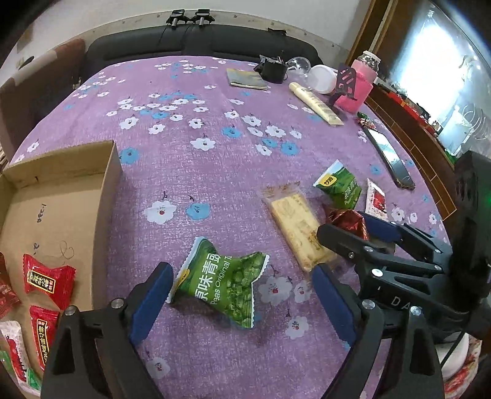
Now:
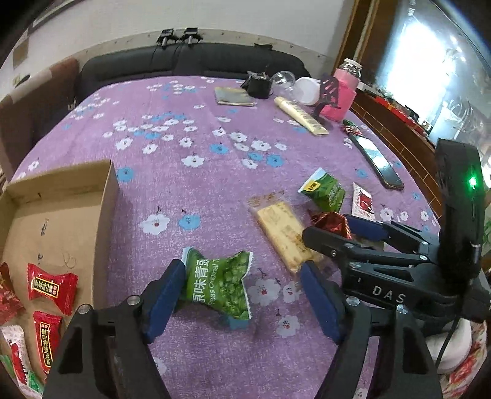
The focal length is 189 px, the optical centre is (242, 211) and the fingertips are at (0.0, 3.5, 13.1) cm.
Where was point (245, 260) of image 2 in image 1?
[259, 262]
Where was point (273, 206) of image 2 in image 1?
[288, 197]
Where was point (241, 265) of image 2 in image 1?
[254, 267]
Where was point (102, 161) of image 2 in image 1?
[105, 142]
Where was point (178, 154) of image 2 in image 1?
[188, 136]
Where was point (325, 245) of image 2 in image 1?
[341, 245]
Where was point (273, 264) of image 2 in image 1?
[286, 261]
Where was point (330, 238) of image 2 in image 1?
[347, 237]
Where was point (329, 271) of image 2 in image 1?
[340, 271]
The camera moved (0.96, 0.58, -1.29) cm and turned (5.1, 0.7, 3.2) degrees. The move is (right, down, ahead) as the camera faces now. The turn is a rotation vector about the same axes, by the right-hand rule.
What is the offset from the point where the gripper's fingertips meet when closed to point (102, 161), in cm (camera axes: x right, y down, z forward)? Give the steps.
Match in image 1: (105, 142)
Lens distortion: too large to triangulate
Estimated depth ≈ 14.2 cm
Right of the camera ≈ -13.6 cm
Down from the camera ≈ -4.9 cm
Offset = (right, down, depth) - fingertips = (-13.6, -4.9, 14.2) - (0.0, 3.5, 13.1) = (-13.6, -8.4, 1.1) cm
Between the fingers? no
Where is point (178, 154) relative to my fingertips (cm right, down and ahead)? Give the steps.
Match in image 1: (188, 136)
Lens distortion: small
Corrected for the turn = (188, 136) rotated by (-5.1, -0.7, -3.2) degrees = (184, 158)
Shift in x = 184 - 178 = 6 px, too small to triangulate
Estimated depth ≈ 21.9 cm
Right of the camera ≈ -8.0 cm
Down from the camera ≈ -7.1 cm
Offset = (right, down, depth) - fingertips = (-8.0, -7.1, 21.9) - (0.0, 3.5, 13.1) = (-8.0, -10.6, 8.8) cm
Between the fingers? no
